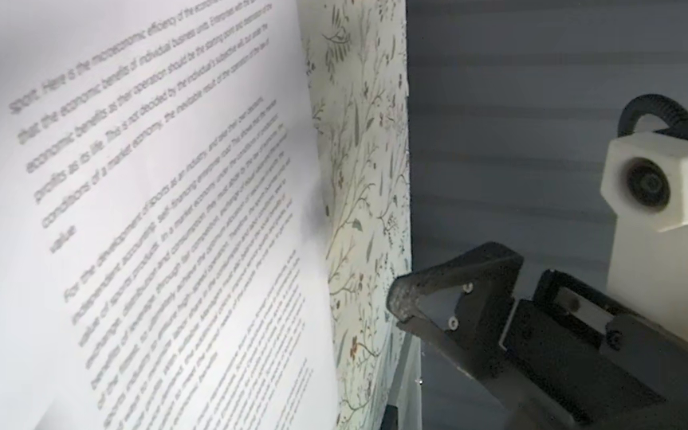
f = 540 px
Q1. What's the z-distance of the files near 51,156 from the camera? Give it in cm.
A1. 11.4 cm, roughly.

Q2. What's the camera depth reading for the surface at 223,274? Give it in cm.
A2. Close to 20.7 cm.

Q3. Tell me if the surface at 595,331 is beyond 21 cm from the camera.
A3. yes

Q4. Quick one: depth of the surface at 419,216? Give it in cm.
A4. It's about 74.6 cm away.

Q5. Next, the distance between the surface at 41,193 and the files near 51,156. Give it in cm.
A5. Looks like 0.8 cm.

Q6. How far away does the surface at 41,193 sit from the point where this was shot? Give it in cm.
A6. It's about 11.3 cm away.

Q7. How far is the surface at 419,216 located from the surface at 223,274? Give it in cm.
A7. Somewhere around 55.7 cm.

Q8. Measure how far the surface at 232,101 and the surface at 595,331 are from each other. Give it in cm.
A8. Estimated: 19.7 cm.

